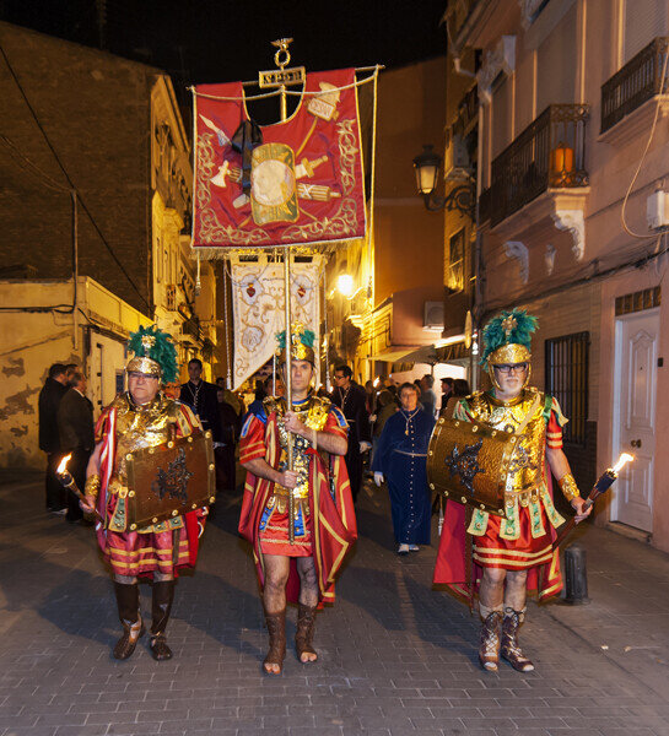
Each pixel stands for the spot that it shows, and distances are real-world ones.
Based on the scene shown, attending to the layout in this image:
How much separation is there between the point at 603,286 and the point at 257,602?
21.0 feet

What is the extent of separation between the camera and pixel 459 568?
4.89 meters

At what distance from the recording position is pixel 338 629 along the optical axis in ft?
17.3

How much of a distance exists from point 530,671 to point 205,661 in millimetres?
2140

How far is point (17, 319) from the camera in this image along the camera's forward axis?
623 inches

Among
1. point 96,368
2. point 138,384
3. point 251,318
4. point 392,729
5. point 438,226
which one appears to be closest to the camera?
point 392,729

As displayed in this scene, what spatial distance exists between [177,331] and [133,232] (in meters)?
7.67

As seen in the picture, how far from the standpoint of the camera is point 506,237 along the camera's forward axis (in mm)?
12797

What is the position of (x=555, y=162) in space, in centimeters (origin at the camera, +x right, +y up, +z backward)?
(326, 303, -1020)

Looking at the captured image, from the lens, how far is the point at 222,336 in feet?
174

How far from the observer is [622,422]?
8.96 m

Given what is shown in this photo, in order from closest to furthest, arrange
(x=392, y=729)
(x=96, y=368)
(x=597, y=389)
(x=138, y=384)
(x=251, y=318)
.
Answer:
(x=392, y=729), (x=138, y=384), (x=251, y=318), (x=597, y=389), (x=96, y=368)

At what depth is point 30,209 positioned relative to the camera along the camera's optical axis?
22.4 m

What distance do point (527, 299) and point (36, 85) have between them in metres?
18.2

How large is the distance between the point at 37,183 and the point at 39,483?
1294cm

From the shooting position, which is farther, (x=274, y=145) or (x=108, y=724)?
(x=274, y=145)

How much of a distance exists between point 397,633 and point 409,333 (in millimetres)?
17904

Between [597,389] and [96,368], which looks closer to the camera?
[597,389]

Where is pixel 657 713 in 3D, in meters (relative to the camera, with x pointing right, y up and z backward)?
(1.83, -1.96, -3.92)

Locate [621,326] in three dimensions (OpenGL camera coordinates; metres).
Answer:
(3.78, 0.54, -9.09)

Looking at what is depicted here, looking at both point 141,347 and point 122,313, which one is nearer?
point 141,347

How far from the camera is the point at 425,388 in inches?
527

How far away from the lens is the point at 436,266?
81.4 ft
